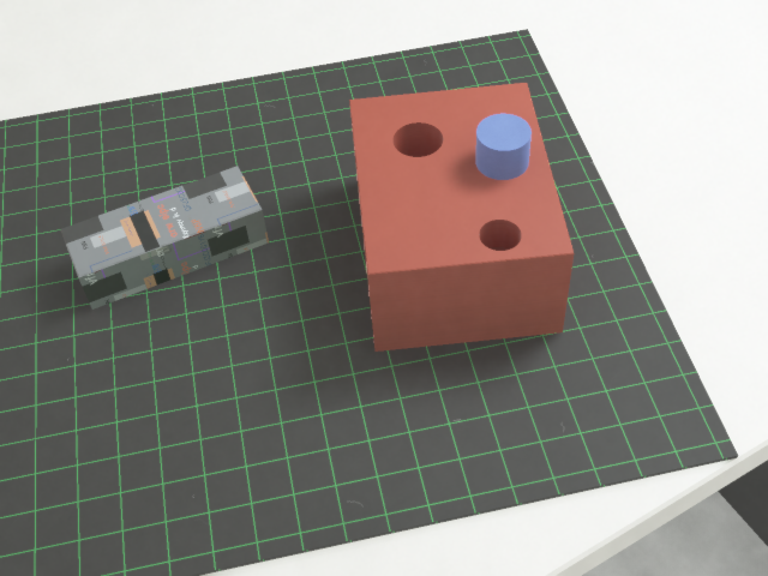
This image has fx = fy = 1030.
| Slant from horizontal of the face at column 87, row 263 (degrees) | 0° |
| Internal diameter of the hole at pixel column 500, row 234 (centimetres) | 2.3 cm |
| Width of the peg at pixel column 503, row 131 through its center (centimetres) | 3.1 cm |
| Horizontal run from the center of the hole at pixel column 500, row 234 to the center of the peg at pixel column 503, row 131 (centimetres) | 5.7 cm |
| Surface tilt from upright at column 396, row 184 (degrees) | 90° |
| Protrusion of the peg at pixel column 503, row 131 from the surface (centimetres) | 2.3 cm |
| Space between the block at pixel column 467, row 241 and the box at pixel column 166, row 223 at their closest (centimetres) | 6.0 cm |
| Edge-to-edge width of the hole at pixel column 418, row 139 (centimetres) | 3.0 cm |
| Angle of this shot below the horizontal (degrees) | 51° |
